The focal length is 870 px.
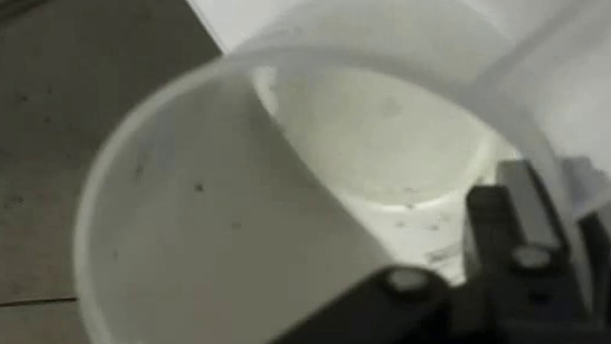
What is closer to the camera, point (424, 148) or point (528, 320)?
point (528, 320)

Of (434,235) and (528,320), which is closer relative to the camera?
(528,320)

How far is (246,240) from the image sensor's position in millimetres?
185

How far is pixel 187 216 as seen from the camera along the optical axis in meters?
0.172

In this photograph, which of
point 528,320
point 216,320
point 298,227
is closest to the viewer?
point 528,320

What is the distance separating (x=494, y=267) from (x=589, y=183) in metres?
0.037

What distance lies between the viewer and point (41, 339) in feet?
4.434

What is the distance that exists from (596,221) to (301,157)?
3.48 inches

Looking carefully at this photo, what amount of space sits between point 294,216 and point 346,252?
0.68 inches

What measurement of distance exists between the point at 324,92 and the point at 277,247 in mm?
41

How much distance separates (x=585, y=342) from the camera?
0.333ft

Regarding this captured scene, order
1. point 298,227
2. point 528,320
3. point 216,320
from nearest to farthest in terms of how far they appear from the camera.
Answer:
point 528,320 < point 216,320 < point 298,227

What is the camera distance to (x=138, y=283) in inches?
6.27

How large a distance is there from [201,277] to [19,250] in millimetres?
1183

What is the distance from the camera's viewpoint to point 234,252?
18.1cm

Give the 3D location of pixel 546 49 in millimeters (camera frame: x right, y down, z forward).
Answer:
(54, -28, 189)

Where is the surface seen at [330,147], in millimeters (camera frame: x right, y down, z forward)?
(6, -6, 214)

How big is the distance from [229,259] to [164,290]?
0.062 feet

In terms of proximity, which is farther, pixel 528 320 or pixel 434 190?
pixel 434 190

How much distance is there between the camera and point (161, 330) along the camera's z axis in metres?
0.160

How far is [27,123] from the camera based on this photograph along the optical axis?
1188mm

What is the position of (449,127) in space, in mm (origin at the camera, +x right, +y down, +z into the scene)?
(35, -11, 208)

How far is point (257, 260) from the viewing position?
185 millimetres
